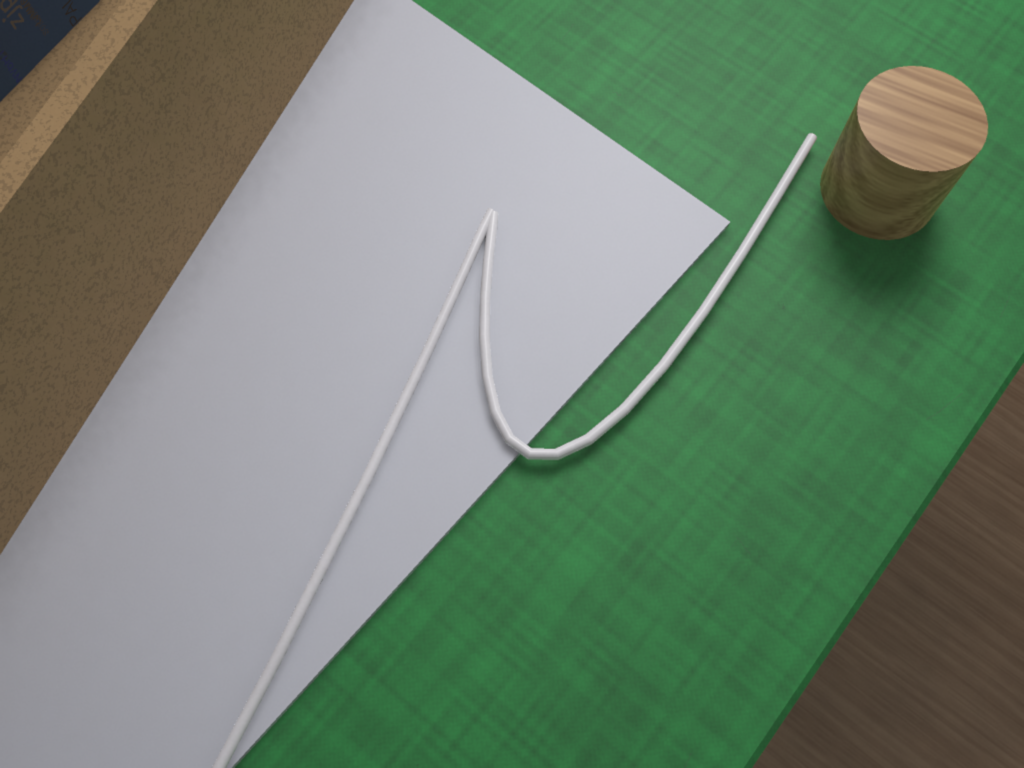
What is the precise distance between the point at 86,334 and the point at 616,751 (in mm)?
174

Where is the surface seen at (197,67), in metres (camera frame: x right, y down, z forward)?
(-0.084, -0.084, 0.259)

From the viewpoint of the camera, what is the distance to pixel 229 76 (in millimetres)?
275

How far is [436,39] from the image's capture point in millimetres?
323

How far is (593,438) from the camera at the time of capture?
0.266 metres

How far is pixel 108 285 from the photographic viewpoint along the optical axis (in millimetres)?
258

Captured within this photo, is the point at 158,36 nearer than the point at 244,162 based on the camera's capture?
Yes

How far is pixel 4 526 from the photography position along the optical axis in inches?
10.00

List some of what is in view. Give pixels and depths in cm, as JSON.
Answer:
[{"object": "cylinder", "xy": [902, 151], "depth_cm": 26.6}]

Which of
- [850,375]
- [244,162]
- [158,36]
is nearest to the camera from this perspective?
[158,36]

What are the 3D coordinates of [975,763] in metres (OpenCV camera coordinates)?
(0.415, 0.340, 0.869)

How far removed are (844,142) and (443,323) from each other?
0.128 metres

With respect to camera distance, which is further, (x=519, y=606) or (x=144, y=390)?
(x=144, y=390)

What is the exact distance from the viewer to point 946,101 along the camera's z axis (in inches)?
10.72

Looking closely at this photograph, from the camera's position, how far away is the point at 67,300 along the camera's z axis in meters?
0.243

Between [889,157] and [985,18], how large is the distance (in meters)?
0.107

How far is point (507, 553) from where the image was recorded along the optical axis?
0.259 metres

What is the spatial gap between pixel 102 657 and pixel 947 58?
315 millimetres
